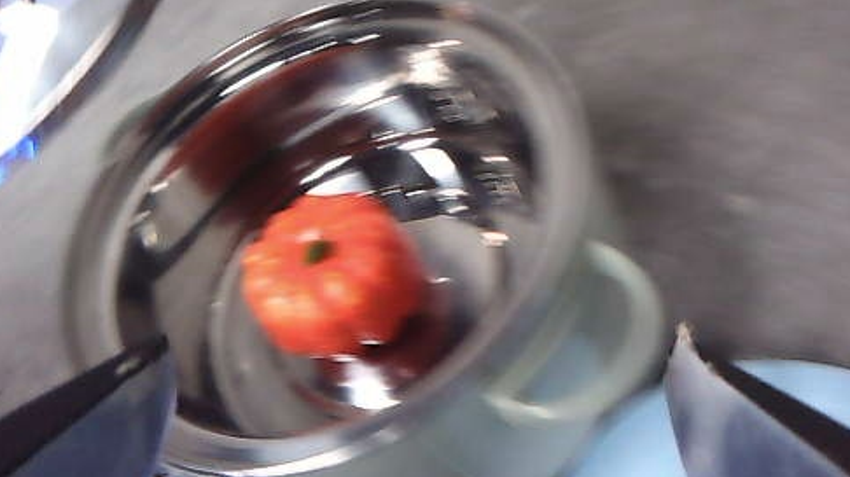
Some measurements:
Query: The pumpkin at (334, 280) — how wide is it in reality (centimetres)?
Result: approximately 7.6cm
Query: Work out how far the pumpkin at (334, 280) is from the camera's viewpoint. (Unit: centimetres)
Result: approximately 34.2cm
